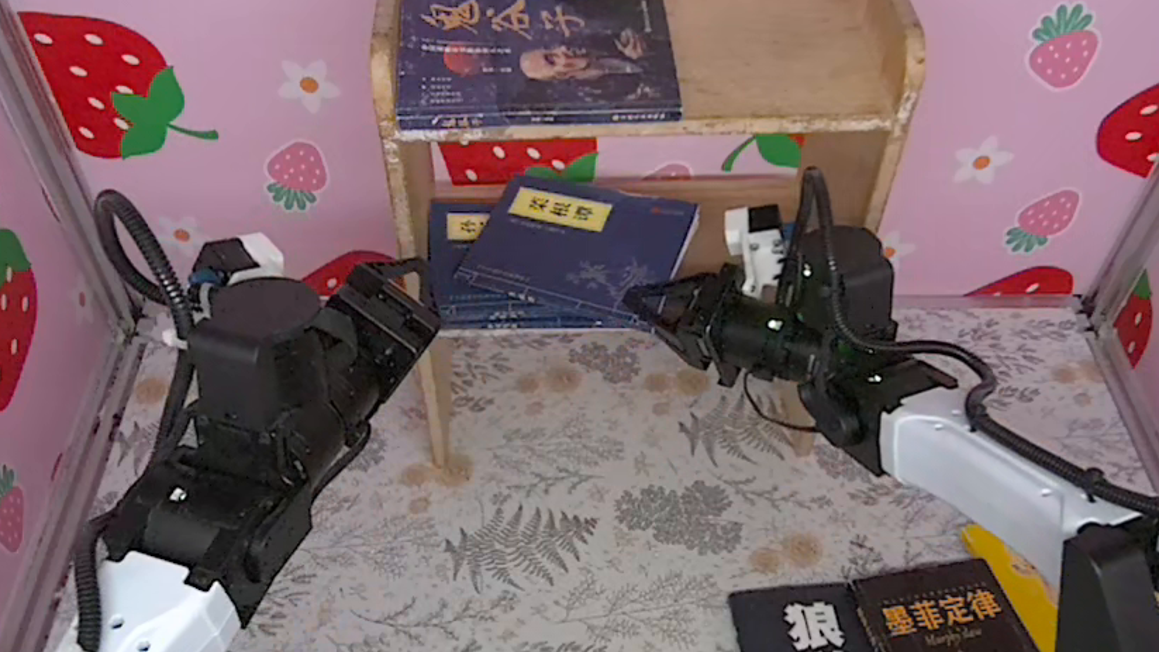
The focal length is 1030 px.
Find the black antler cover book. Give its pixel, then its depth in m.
(941, 634), 0.946 m
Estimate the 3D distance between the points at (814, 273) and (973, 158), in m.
0.514
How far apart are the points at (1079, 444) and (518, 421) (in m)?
0.613
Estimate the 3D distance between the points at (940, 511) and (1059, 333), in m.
0.328
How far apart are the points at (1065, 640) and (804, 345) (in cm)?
29.8
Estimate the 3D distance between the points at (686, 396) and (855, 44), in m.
0.441
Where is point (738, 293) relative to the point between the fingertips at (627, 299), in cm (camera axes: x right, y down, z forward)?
8.6, 0.1, -5.5
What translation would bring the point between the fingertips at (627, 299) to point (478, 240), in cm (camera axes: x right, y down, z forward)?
-13.3, -6.0, 5.9
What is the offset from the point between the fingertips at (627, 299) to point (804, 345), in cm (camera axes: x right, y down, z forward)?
12.8, 4.6, -10.0
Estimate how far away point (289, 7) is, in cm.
97.2
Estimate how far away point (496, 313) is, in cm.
90.6
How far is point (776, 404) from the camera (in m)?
1.147
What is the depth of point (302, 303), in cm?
54.6
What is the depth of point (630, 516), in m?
1.057
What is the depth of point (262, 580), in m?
0.544
